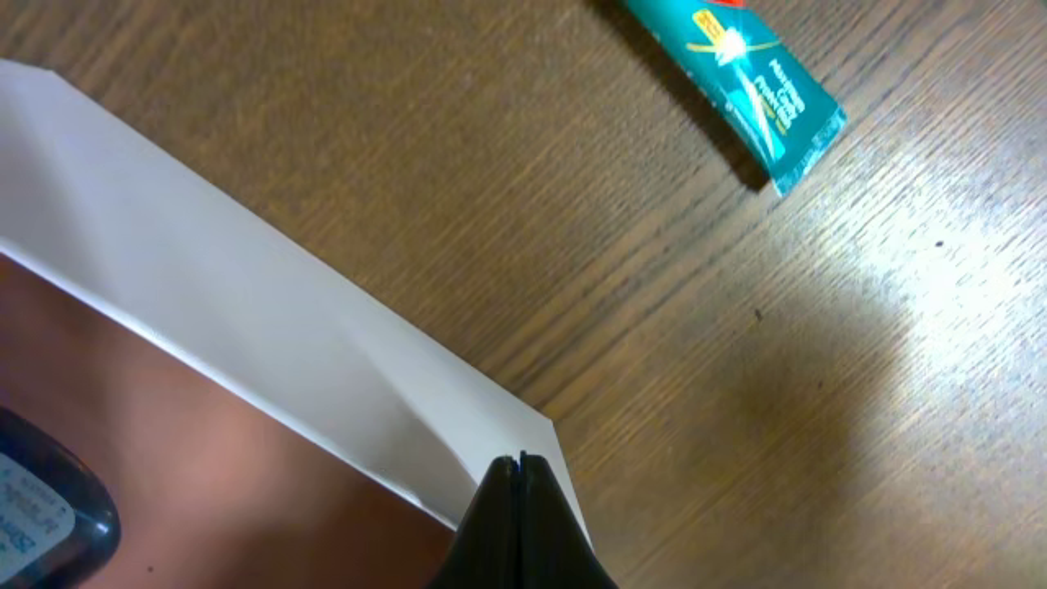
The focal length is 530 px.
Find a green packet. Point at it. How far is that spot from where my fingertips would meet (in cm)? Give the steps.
Where the fingertips would meet: at (519, 483), depth ≈ 9.5 cm
Green packet: at (787, 116), depth ≈ 16.4 cm
Ahead = object depth - fingertip depth = 16.4 - 9.5 = 6.9 cm
Right of the fingertips ≈ 8.2 cm
Down from the fingertips ≈ -8.9 cm
Straight-line distance = sqrt(ahead^2 + right^2 + down^2) = sqrt(6.9^2 + 8.2^2 + (-8.9)^2) = 13.9 cm
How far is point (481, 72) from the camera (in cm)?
16.5
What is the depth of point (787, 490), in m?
0.205
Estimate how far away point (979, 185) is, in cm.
18.5
